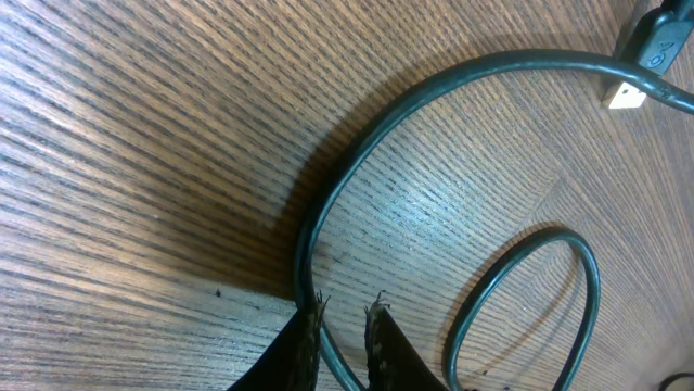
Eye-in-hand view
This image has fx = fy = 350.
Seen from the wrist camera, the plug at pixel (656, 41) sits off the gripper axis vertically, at 6.7 centimeters up.
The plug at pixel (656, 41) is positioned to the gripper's right.
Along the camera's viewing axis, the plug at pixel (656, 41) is 11.6 centimeters out.
